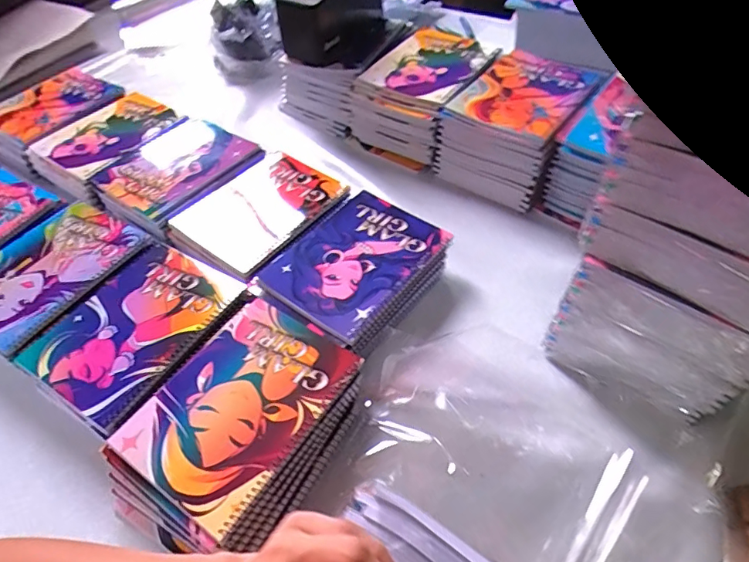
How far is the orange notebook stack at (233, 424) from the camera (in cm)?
46.1
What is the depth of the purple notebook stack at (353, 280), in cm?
59.0
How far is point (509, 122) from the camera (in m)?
0.642
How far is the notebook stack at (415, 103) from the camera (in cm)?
76.7
